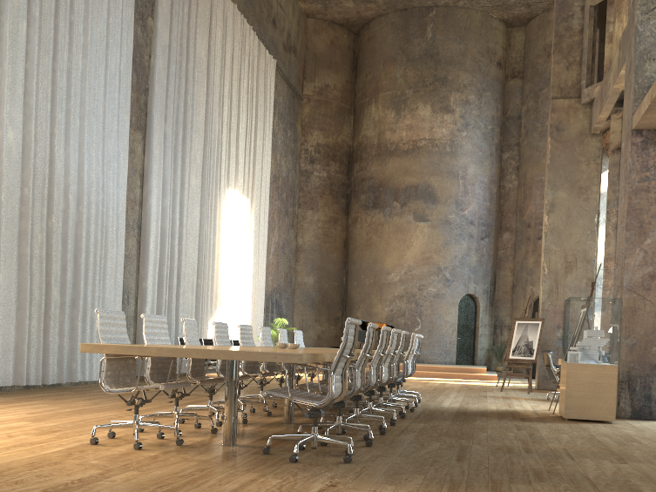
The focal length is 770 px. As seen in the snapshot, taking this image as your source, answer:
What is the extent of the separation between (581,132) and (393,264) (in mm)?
8432

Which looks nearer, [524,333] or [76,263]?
[76,263]

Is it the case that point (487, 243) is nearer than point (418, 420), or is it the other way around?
point (418, 420)

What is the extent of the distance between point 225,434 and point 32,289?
5.66m

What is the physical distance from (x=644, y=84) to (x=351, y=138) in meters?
17.0

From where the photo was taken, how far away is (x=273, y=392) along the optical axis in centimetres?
530

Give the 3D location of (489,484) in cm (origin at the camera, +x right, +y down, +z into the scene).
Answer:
(101, 148, 465)

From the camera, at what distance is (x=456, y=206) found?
2479cm

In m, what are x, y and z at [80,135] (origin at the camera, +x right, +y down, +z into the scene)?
(-3.74, -1.66, 11.74)

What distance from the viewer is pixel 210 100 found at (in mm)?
17062

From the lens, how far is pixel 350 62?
90.0ft

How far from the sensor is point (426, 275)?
24.4 meters

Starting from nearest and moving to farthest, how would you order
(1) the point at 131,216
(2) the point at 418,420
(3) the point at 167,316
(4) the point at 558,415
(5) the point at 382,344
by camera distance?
(5) the point at 382,344, (2) the point at 418,420, (4) the point at 558,415, (1) the point at 131,216, (3) the point at 167,316

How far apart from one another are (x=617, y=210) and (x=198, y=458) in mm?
15286

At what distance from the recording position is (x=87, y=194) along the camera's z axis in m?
11.9

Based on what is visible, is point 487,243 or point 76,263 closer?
point 76,263

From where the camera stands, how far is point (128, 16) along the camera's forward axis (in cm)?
1342

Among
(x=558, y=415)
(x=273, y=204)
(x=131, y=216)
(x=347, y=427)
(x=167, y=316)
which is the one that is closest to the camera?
(x=347, y=427)

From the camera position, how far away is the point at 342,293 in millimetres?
26570

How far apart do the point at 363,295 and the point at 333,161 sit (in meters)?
4.72

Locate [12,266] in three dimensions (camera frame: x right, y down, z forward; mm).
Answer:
(-4134, 264, 9920)

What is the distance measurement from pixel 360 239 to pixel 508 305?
538 cm

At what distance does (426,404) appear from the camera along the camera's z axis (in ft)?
36.6
